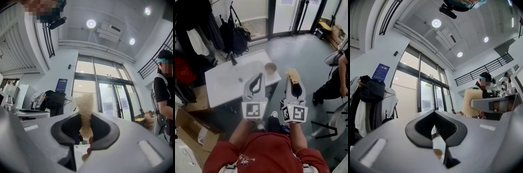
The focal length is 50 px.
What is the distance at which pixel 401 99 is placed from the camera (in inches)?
50.93

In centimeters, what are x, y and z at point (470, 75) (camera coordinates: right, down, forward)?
(317.8, -97.7, 424.5)

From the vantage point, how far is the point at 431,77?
8.464 ft

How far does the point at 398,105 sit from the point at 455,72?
5.672 metres

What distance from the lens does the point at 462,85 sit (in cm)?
458.4

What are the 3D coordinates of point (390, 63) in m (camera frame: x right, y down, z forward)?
(-1.237, -0.633, 1.000)

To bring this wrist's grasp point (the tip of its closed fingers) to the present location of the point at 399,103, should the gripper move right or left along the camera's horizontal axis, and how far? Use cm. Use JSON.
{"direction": "left", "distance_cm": 103.6}

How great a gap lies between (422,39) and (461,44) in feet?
12.286

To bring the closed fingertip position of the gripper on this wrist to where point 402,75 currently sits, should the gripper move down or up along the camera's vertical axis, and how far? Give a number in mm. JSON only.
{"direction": "up", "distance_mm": 427}

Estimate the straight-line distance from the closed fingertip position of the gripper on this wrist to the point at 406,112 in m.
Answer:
1.599

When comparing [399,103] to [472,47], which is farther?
[472,47]

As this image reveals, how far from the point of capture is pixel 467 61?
185.97 inches

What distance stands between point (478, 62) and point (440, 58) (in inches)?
146.36

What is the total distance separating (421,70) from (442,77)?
6.869 ft

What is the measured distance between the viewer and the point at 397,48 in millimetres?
1270

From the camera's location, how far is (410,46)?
2.360m

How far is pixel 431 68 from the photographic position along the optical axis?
3.267 m

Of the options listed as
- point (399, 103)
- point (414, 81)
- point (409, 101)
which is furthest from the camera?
point (414, 81)

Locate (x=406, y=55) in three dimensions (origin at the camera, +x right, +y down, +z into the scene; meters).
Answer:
(-1.408, -1.499, 1.983)

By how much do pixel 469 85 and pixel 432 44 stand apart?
460.1 cm

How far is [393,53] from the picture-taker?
3.682 feet

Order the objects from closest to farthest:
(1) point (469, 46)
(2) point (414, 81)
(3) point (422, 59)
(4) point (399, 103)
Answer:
(4) point (399, 103) → (2) point (414, 81) → (3) point (422, 59) → (1) point (469, 46)

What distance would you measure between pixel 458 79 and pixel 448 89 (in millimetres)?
1853

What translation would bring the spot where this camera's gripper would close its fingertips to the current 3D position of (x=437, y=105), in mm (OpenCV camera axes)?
(44, 829, 2191)

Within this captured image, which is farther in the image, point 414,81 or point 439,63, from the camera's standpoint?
point 439,63

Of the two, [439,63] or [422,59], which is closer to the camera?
[422,59]

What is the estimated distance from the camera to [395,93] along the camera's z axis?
762mm
